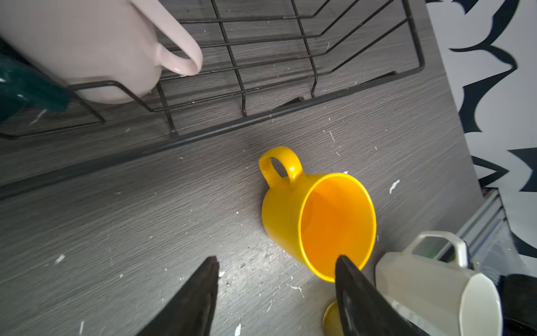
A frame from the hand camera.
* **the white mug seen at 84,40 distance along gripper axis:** 5.2 cm
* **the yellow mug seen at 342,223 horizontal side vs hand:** right
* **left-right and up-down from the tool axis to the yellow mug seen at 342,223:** right: 7.2 cm; down: 5.5 cm
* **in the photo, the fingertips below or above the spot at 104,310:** above
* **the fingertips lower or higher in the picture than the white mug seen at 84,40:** lower
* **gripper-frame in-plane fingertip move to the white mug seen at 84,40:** left: 9.7 cm; up: 9.6 cm
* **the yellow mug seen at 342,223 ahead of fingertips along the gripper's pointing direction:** 8.6 cm
